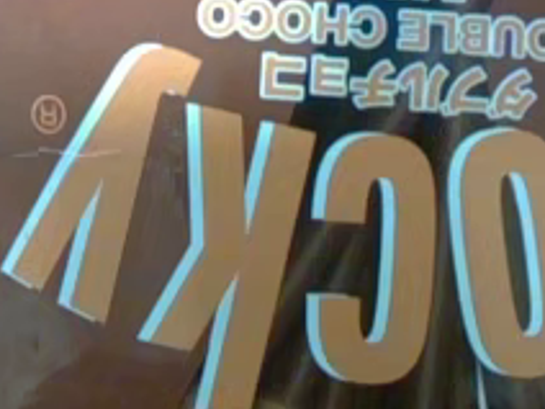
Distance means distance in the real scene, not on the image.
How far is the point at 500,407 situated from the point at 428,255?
0.59 inches

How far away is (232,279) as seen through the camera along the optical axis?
0.240 feet

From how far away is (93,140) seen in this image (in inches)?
2.86

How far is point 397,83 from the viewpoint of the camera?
0.072 m

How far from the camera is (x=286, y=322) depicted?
0.073 metres

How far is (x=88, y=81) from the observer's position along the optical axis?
72 millimetres

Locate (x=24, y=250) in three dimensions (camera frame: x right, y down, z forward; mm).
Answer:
(-21, 4, 74)

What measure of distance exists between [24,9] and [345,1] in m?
0.027

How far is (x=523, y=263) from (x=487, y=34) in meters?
0.020

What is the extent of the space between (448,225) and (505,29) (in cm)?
1.8

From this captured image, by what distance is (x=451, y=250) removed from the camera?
73mm

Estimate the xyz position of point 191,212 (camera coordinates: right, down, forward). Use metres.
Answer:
(-0.007, 0.001, 0.073)

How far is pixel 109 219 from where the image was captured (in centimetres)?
7.3

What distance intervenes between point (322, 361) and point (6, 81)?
0.119 ft

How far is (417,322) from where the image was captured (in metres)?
0.073

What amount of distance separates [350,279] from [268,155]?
0.51 inches

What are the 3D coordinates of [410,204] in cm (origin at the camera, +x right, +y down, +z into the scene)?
(1.2, 0.0, 7.2)

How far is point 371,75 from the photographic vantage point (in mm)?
72
